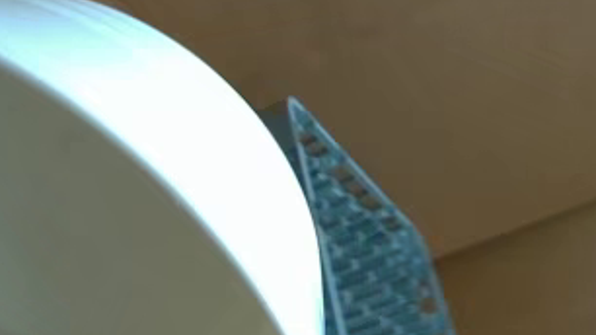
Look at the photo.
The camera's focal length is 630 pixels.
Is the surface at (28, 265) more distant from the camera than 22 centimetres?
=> No
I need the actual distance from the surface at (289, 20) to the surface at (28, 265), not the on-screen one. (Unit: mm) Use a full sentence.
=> The distance of the surface at (289, 20) from the surface at (28, 265) is about 586 millimetres.
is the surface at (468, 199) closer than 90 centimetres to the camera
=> No
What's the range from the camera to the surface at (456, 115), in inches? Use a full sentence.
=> The surface at (456, 115) appears at a camera distance of 35.3 inches.
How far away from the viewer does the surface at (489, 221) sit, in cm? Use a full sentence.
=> Seen from the camera, the surface at (489, 221) lies at a depth of 118.5 centimetres.
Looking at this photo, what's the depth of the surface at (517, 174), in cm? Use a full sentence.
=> From the lens, the surface at (517, 174) is about 106.3 centimetres away.
